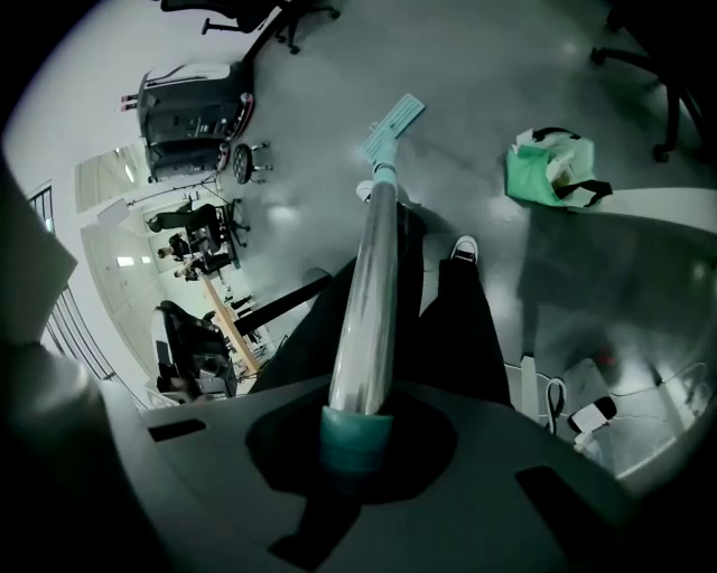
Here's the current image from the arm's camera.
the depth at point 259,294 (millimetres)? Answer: 2666
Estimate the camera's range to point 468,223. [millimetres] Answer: 589
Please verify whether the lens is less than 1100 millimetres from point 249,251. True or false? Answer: False.
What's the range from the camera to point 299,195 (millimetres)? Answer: 1097
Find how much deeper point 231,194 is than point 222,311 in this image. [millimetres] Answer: 1291
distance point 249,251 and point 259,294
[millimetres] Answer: 843
